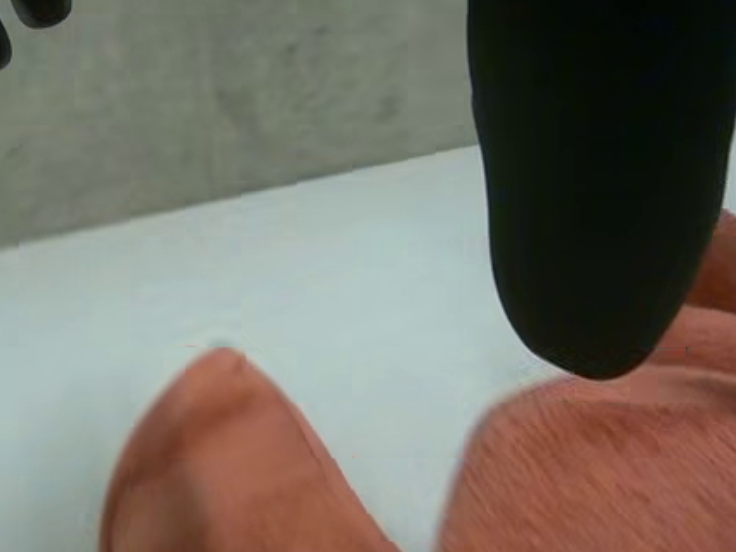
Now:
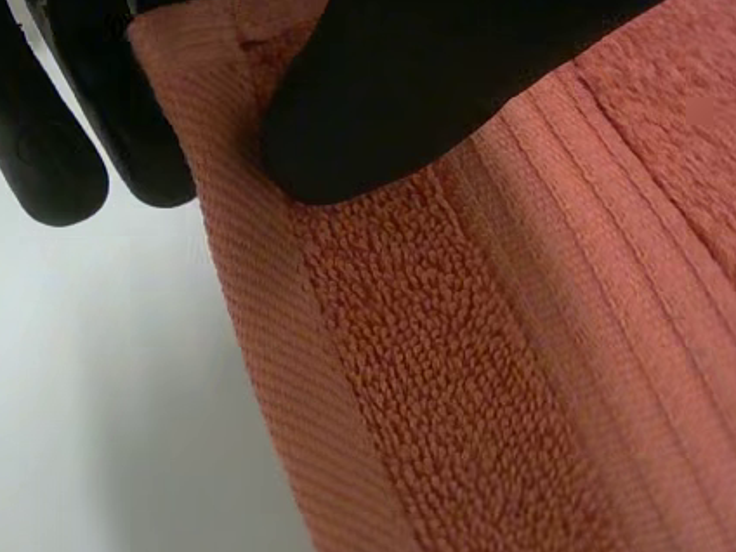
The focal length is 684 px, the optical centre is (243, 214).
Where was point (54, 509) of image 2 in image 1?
out of view
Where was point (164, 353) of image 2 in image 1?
out of view
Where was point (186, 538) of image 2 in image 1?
out of view
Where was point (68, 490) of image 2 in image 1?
out of view
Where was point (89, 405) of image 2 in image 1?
out of view
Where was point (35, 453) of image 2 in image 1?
out of view
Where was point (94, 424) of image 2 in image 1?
out of view
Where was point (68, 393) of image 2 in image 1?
out of view
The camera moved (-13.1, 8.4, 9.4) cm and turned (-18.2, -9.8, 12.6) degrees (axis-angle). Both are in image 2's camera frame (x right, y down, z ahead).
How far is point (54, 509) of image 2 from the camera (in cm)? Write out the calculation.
In image 1: out of view, so can't triangulate
Depth ≈ 24.8 cm
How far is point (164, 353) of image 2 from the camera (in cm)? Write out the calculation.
In image 1: out of view, so can't triangulate
Depth ≈ 28.3 cm
